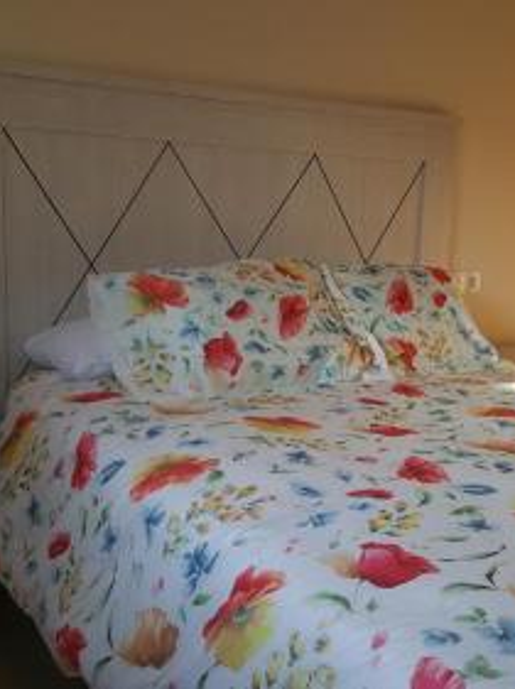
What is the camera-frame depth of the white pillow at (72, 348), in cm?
205.9
